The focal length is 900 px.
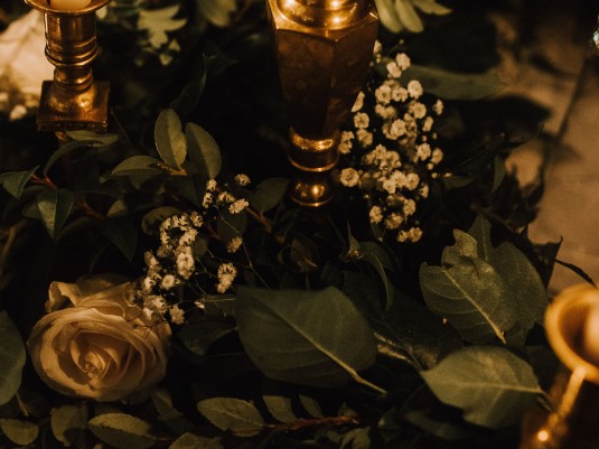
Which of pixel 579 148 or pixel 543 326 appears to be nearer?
pixel 543 326

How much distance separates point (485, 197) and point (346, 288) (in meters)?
0.23

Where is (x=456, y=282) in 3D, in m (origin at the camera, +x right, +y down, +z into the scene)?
(0.12, 0.05, 0.74)

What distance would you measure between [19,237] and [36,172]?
7 cm

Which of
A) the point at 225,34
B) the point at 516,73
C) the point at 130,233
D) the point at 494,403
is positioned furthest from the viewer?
the point at 516,73

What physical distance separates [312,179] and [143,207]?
152 mm

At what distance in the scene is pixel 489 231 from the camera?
81 cm

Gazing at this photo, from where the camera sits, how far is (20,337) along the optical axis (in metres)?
0.75

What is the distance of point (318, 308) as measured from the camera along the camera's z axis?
66 cm

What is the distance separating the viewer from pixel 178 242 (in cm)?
74

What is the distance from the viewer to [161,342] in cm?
75

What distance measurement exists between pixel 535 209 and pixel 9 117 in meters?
0.57

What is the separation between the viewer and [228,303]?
2.43ft

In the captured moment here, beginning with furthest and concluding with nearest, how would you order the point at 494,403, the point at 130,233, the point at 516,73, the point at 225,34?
the point at 516,73 → the point at 225,34 → the point at 130,233 → the point at 494,403

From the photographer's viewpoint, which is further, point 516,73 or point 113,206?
point 516,73

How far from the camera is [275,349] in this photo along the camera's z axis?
0.66 m

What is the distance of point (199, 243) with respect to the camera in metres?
0.74

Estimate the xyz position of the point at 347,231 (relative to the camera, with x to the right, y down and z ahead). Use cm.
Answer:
(4, 1, 84)

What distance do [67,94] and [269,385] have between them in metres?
0.30

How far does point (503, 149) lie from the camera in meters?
0.89

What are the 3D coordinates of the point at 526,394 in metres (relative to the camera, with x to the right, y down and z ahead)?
(0.16, 0.12, 0.66)

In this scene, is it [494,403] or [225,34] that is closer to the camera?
[494,403]

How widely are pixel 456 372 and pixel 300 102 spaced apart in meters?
0.25
